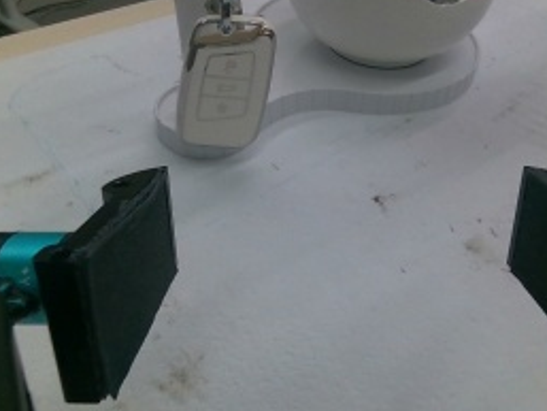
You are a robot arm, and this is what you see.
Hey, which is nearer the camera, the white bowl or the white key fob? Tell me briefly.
the white key fob
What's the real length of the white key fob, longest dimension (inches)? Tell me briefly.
close to 2.5in
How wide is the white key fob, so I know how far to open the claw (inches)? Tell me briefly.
Probably around 1.5in.
